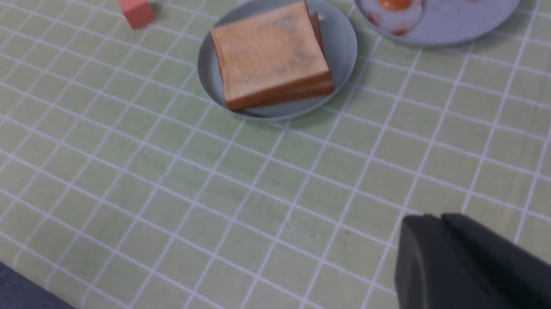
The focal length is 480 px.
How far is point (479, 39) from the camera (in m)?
0.564
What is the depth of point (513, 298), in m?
0.085
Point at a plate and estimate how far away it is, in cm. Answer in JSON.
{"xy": [339, 37], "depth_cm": 59.6}
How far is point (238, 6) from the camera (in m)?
0.658
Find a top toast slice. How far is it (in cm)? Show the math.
Position in the image: (270, 54)
Edges: (219, 71), (317, 39)
Span in the image = √((317 − 219)² + (71 − 39)²) = 103 px
Real span ≈ 11.6 cm
Distance from the camera = focal length × real span ÷ span in the image = 480 × 11.6 ÷ 103 = 54.1 cm
